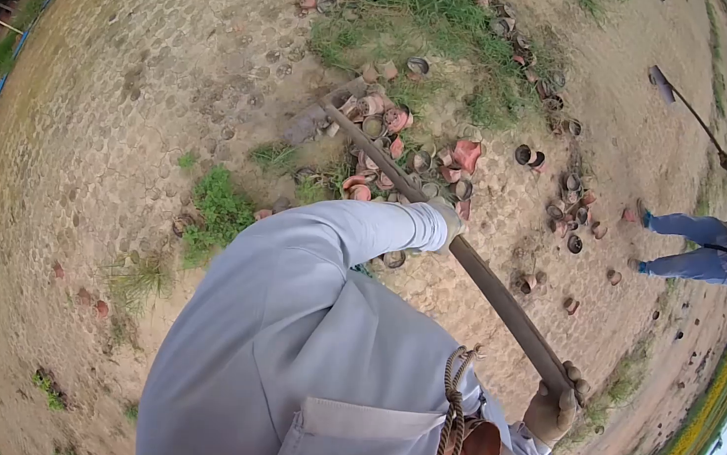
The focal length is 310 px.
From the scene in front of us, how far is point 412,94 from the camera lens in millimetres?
1216

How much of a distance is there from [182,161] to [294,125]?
0.52 m

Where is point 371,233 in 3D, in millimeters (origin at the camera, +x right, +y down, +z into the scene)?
(10, 7, 363)

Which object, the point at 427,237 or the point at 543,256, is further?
the point at 543,256

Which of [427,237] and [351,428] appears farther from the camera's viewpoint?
[427,237]

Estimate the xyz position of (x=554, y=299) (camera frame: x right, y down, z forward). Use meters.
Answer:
(1.150, 0.410, 1.526)

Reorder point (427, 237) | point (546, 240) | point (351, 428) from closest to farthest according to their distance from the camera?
point (351, 428) → point (427, 237) → point (546, 240)

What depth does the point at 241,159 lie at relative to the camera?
1.21 m

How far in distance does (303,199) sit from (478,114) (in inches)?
34.77

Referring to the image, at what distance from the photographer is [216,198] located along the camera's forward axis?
1.08m

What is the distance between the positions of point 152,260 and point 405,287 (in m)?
1.23

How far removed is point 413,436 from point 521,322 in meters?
0.33

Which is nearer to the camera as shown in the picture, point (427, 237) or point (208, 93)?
point (427, 237)

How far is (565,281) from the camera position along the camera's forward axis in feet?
4.97

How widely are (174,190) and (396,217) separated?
4.086ft

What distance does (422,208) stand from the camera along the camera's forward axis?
0.47 m

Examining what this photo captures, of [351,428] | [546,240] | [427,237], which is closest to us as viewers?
[351,428]

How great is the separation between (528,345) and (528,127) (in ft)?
4.28

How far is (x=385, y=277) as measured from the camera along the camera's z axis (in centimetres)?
134.0

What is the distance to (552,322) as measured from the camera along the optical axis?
60.78 inches

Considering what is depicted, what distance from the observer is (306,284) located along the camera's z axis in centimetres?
19.7

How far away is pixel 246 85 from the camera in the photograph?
3.945 ft

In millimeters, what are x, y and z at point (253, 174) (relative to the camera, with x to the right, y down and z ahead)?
(-466, -230, 1228)
